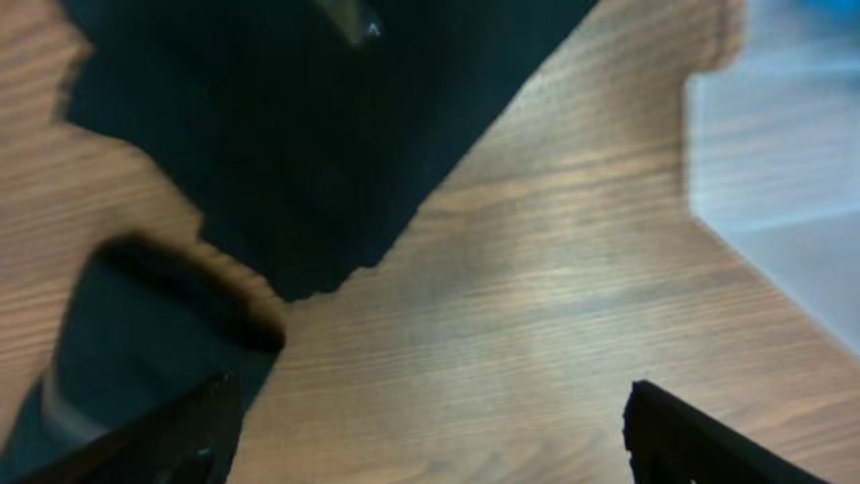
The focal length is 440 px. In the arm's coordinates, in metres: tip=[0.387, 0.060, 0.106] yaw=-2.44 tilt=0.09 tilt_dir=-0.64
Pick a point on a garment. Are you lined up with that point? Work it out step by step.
Garment: at (305, 129)
Where the gripper would land: (435, 227)
Error right in the image ~ -0.055 m
Error up in the image ~ 0.043 m
Image right, in the arm's axes = (cos(yaw), sin(yaw)) = (cos(-2.44), sin(-2.44)) = (-0.764, -0.645)
Image up, in the arm's axes = (-sin(yaw), cos(yaw)) = (0.645, -0.764)
Move = error right * image right + error up * image up = -0.055 * (-0.764, -0.645) + 0.043 * (0.645, -0.764) = (0.070, 0.003) m
Goal = tip + move = (0.387, 0.060) + (0.070, 0.003) = (0.457, 0.063) m
Length of the move = sqrt(0.070**2 + 0.003**2) = 0.070 m
Lined up (within 0.02 m)? 0.070 >= 0.02, so no
